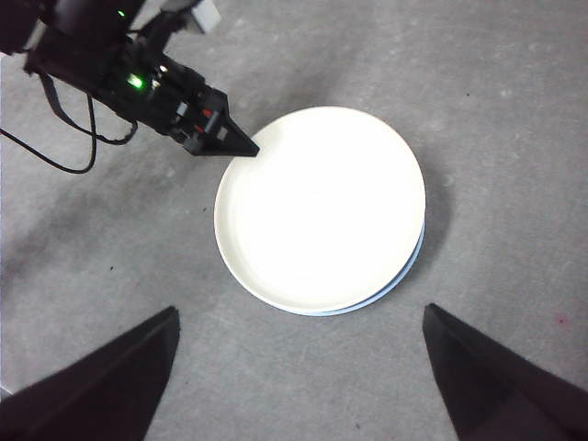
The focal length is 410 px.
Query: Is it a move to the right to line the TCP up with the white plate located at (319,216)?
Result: Yes
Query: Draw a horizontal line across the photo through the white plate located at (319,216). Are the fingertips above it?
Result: No
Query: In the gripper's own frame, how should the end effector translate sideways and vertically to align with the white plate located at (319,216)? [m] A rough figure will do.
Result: 0.02 metres to the right and 0.08 metres down
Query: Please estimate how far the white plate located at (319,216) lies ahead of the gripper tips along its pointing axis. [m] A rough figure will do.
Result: 0.28 metres
